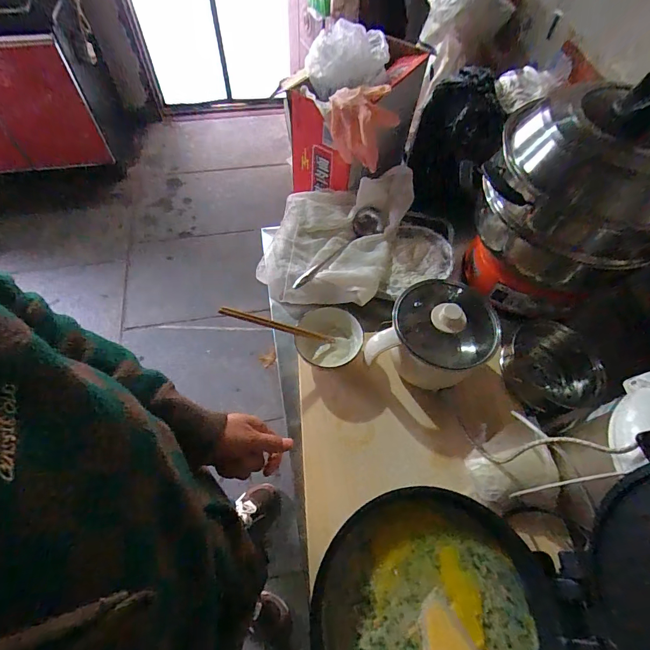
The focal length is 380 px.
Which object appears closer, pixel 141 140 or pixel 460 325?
pixel 460 325

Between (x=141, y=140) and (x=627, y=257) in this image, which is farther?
(x=141, y=140)

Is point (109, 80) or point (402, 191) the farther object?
point (109, 80)

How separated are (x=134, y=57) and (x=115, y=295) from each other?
1.159m

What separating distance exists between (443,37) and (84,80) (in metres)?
1.760

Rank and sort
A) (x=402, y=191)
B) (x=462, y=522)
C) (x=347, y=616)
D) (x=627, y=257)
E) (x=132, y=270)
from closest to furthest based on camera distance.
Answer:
(x=347, y=616)
(x=462, y=522)
(x=627, y=257)
(x=402, y=191)
(x=132, y=270)

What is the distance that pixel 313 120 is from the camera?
0.784 m

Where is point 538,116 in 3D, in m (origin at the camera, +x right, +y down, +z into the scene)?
(0.336, -0.328, 0.594)

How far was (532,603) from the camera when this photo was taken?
1.570ft

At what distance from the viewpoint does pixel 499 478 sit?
559 millimetres

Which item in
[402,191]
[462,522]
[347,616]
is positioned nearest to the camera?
[347,616]

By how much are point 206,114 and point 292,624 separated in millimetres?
2322

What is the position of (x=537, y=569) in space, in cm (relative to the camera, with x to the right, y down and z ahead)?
(27.3, 31.5, 48.6)

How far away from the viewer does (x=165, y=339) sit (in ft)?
5.197

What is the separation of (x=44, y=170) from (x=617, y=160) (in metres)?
2.164

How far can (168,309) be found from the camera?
1617mm

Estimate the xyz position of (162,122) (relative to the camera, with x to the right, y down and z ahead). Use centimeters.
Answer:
(-87.7, -108.9, 203.4)

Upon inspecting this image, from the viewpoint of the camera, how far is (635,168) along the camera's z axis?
1.804 feet

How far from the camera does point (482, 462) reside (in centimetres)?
58.1

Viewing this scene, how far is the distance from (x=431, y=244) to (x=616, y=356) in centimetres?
49.1

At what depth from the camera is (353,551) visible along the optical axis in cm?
50.8

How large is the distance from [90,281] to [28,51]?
890 mm

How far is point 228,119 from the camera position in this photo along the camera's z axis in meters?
2.082
